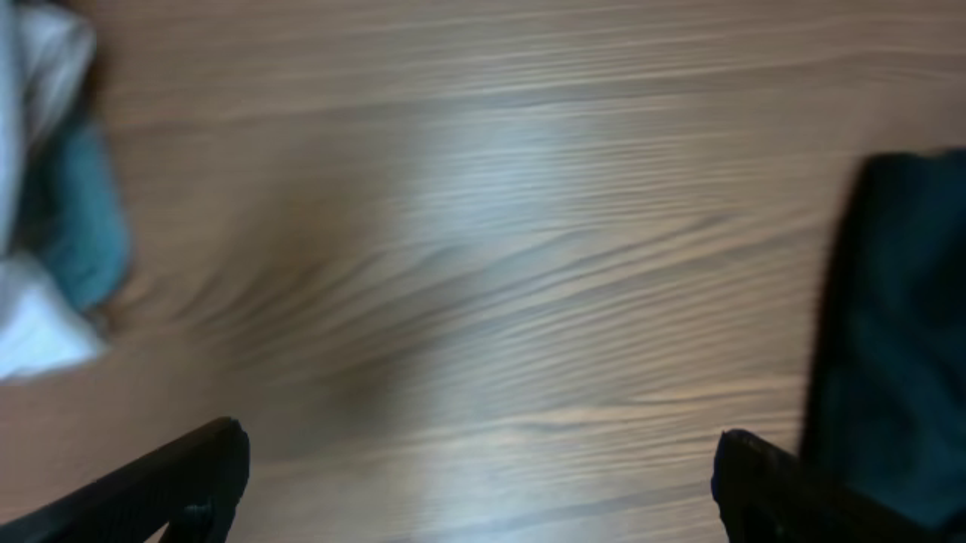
- Range to the dark garment seen at (883, 439)?
- The depth is 33.4 cm.
- How far across, left or right, is the dark garment seen at (883, 439) from the jaws?
- Probably 27.5 cm to the right.
